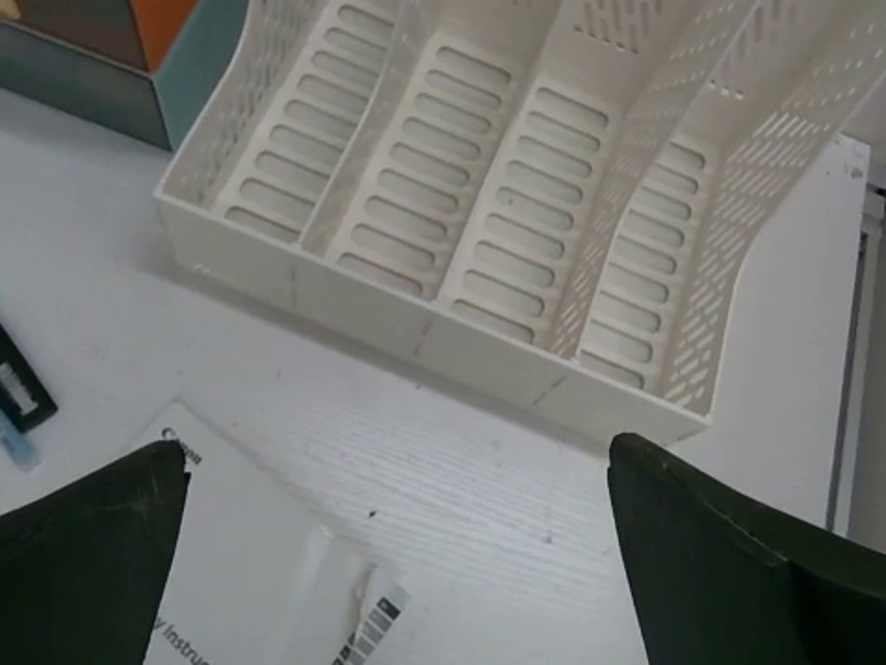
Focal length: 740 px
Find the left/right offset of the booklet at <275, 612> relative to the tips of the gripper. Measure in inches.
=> left 3.0 in
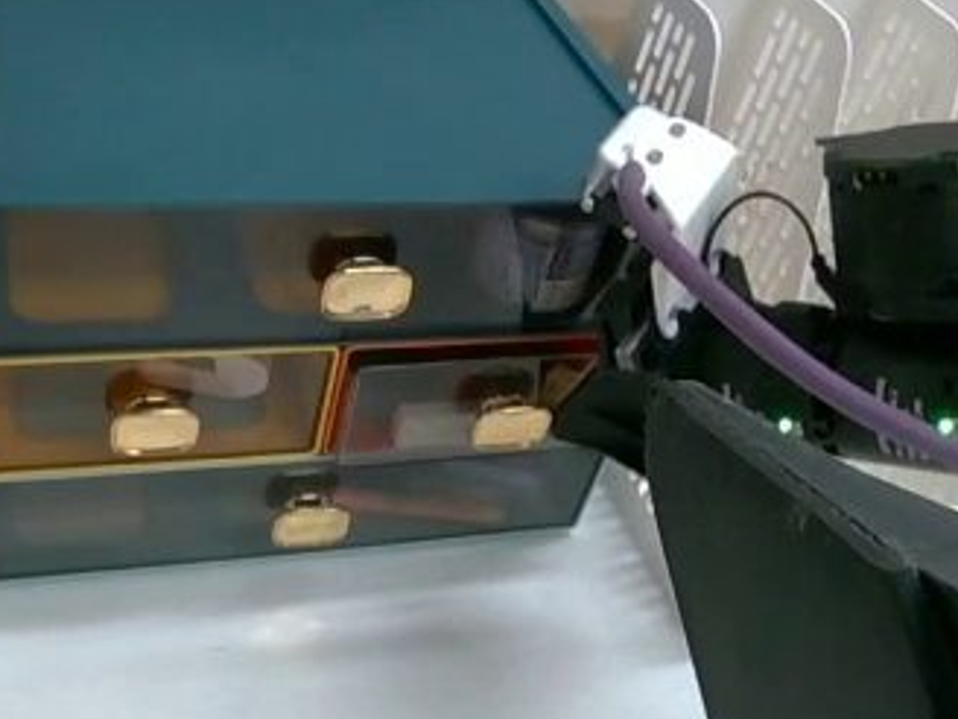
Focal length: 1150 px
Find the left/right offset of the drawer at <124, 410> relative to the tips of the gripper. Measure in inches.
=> left 3.5 in
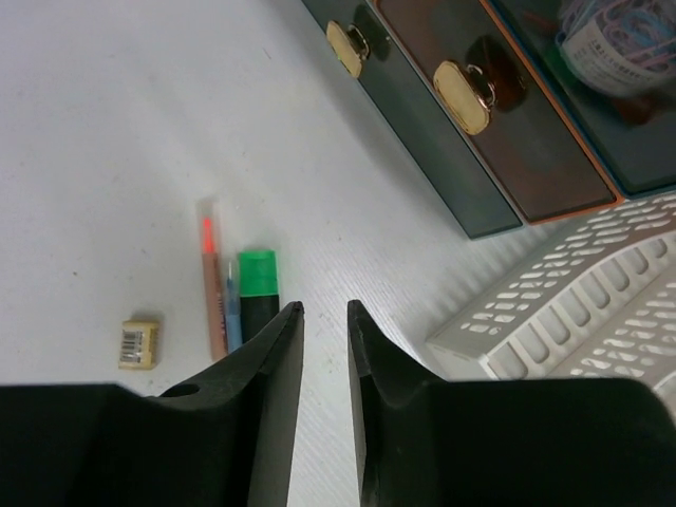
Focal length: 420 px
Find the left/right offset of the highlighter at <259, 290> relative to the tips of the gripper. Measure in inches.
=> left 2.0 in
